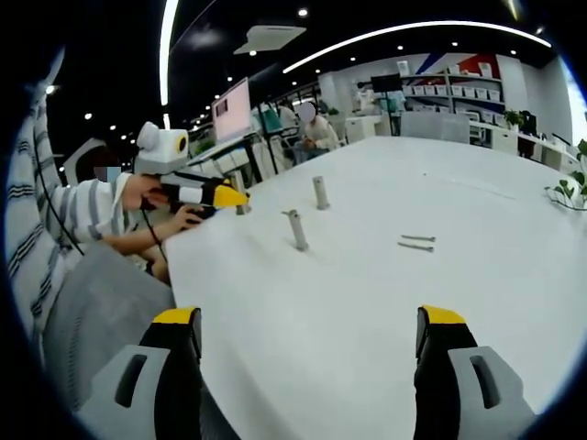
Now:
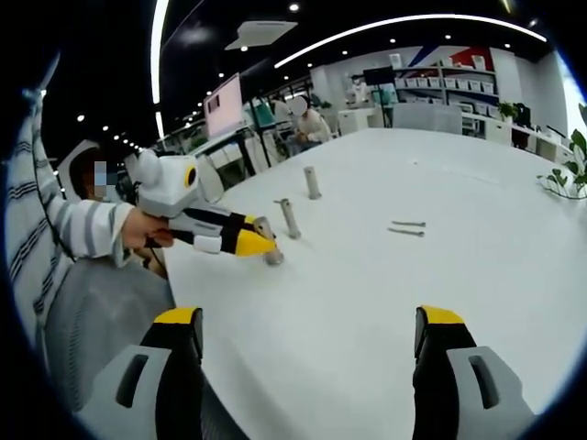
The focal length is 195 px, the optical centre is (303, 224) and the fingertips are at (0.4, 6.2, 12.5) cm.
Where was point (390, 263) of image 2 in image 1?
[398, 278]
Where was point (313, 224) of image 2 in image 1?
[320, 235]
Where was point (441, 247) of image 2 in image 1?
[449, 260]
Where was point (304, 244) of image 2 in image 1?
[310, 255]
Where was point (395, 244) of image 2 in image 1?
[403, 257]
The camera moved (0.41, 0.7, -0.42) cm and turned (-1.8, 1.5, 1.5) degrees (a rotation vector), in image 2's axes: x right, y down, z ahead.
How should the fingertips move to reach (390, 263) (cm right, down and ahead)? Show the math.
Same point in image 1: (398, 278)
Lens distortion: too large to triangulate
Estimated depth ≈ 21.0 cm
Right of the camera ≈ 10.3 cm
Down from the camera ≈ 4.6 cm
Offset = (right, down, depth) - fingertips = (10.3, 4.6, 21.0) - (0.4, 6.2, 12.5) = (9.9, -1.6, 8.5) cm
Between the fingers? no
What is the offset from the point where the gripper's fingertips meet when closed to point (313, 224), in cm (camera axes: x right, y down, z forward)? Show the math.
Same point in image 1: (320, 235)
Lens distortion: small
With the camera's turn undone = (320, 235) rotated by (1.8, -1.5, -1.5) degrees = (315, 228)
Disparity in y = 228 - 224 = 4 px, too small to triangulate
Estimated depth ≈ 32.0 cm
Right of the camera = (x - centre x) * depth / focal length = (313 - 303) * 32.0 / 195 = 1.6 cm
Down from the camera = (y - centre y) * depth / focal length = (224 - 224) * 32.0 / 195 = 0.0 cm
Offset = (right, down, depth) - fingertips = (1.6, 0.0, 32.0) - (0.4, 6.2, 12.5) = (1.2, -6.2, 19.5) cm
Between the fingers? no
